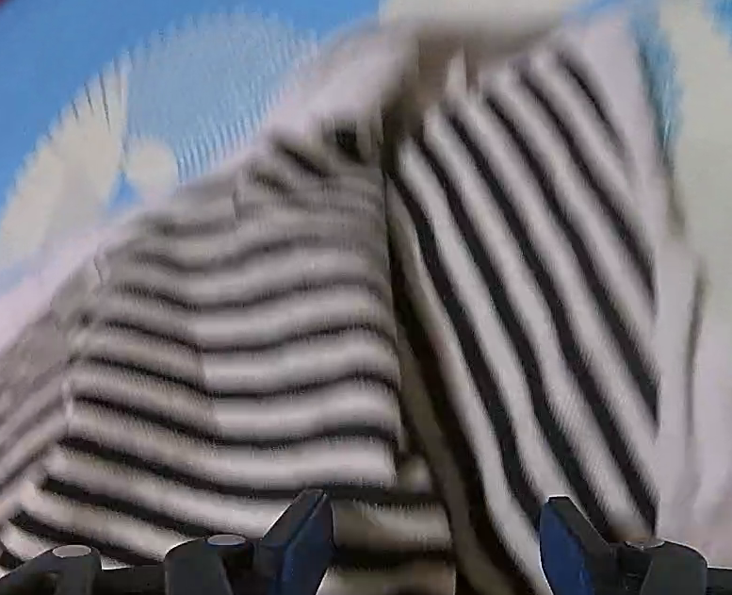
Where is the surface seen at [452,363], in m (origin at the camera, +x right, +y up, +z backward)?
(0.030, -0.023, -0.243)

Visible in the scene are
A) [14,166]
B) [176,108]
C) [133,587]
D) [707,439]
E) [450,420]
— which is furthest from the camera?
[14,166]

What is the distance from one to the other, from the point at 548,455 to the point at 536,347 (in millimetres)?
38

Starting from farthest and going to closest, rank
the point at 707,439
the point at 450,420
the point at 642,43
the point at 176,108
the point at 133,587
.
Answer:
1. the point at 176,108
2. the point at 642,43
3. the point at 450,420
4. the point at 707,439
5. the point at 133,587

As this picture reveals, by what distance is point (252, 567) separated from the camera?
0.10 meters

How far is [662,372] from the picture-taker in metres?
0.21

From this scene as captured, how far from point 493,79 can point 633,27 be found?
0.253ft

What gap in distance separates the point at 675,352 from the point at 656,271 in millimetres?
29

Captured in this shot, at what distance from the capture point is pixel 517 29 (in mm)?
308

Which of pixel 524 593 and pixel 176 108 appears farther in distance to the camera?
pixel 176 108

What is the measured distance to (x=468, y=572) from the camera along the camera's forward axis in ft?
0.69

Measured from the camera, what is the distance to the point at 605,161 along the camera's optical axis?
234 mm

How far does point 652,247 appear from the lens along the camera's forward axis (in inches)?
8.89

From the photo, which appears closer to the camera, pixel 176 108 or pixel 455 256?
pixel 455 256

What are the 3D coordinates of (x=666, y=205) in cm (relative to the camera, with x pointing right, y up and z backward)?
(10.5, 3.4, -23.1)

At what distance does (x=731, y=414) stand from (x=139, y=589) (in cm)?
18.5

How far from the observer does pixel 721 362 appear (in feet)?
0.68

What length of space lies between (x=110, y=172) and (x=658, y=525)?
1.162 ft

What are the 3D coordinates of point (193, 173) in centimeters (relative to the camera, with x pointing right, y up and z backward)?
(-9.3, 6.6, -36.5)

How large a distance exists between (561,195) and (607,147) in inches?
0.95

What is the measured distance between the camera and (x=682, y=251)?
0.740 feet

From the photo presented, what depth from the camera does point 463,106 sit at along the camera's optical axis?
26.5 centimetres

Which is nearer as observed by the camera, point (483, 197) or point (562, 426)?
point (562, 426)
